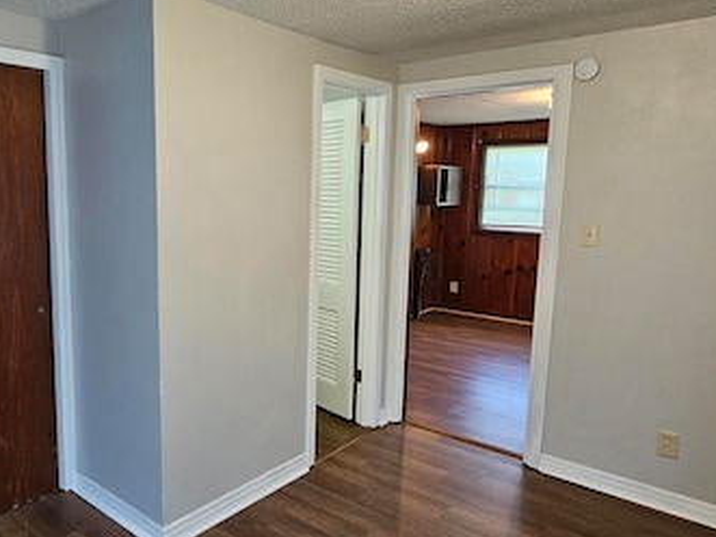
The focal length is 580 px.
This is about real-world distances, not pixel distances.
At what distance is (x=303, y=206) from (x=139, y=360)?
1.05 metres

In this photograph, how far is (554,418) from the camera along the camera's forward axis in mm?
3119

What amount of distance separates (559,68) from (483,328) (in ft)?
12.5

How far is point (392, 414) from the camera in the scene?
363 centimetres

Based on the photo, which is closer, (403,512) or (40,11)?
(40,11)

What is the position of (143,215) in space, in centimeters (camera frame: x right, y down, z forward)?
(-81, -20, 207)

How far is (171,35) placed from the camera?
6.60 ft

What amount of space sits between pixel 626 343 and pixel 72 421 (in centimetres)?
258

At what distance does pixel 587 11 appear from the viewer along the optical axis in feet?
8.19

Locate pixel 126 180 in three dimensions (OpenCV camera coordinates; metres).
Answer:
(-0.90, -0.34, 2.13)

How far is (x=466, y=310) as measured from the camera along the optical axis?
7.10m

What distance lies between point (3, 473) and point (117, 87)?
1726mm

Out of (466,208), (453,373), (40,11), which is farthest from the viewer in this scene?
(466,208)

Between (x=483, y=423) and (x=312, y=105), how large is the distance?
7.28ft

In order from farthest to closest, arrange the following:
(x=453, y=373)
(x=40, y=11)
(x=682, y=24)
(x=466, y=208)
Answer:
(x=466, y=208) → (x=453, y=373) → (x=682, y=24) → (x=40, y=11)

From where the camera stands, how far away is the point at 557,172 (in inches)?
117

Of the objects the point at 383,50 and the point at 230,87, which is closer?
the point at 230,87

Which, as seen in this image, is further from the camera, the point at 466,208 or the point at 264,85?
the point at 466,208

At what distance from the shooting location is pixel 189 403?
227 cm

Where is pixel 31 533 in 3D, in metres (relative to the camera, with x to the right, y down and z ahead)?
(-1.36, 1.11, 2.22)

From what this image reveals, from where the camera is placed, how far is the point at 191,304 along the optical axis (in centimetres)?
222

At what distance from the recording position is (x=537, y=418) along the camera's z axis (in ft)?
10.4

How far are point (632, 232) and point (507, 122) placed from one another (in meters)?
4.14
